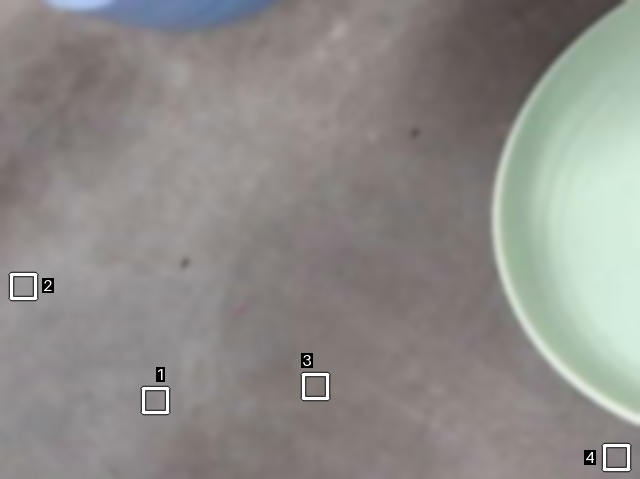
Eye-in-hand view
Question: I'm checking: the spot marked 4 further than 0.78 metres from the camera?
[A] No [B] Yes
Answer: A

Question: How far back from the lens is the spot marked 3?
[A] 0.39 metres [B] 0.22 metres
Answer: A

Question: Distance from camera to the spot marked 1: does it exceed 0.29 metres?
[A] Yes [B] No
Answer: A

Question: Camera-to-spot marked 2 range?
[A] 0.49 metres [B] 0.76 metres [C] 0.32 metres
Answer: A

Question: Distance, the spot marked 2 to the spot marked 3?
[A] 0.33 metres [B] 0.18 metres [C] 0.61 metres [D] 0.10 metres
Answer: B

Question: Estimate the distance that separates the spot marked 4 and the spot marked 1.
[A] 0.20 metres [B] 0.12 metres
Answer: A

